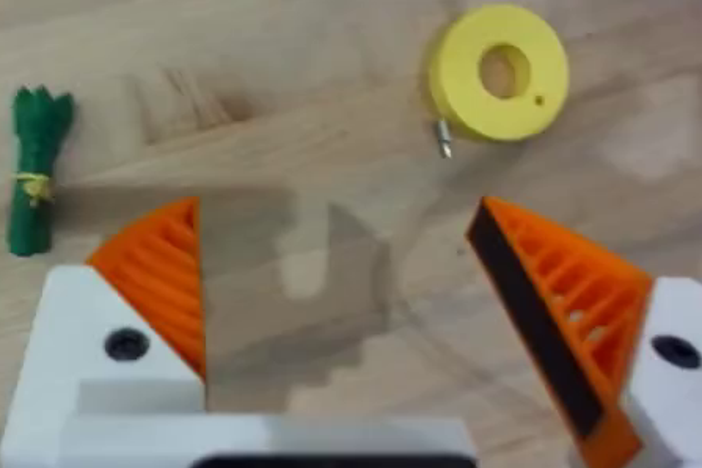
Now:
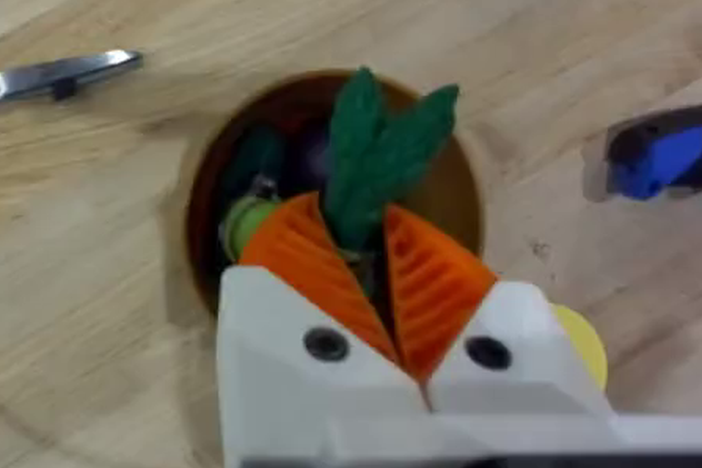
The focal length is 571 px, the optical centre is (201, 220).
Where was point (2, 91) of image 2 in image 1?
out of view
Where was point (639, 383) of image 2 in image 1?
[582, 134]
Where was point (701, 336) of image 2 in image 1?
[640, 112]
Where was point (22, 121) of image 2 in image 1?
out of view
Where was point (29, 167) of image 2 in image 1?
out of view
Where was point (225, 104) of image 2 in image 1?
out of view
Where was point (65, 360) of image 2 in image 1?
out of view
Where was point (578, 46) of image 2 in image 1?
out of view
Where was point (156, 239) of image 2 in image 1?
out of view
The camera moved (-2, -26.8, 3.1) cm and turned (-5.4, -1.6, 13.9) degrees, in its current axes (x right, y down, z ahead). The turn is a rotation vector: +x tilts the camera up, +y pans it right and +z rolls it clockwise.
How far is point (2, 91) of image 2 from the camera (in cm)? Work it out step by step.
Match in image 1: out of view, so can't triangulate
Depth by eye ≈ 34.8 cm
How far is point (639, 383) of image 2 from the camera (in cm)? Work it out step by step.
Match in image 1: (582, 134)
Lens distortion: small
Without the rotation = (582, 134) rotated by (5.4, 1.6, -13.9) degrees = (576, -20)
Disparity in y = -20 − 383 = -403 px
Pixels from centre = -20 − 220 = -240 px
Depth = (focal length × move down − pixels from centre × move ahead) ÷ disparity = (571 × (-26.8) − (-240) × 3.1) ÷ (-403) = (-15302.8 − (-744)) ÷ (-403) = -14558.8 ÷ (-403) = 36.1 cm
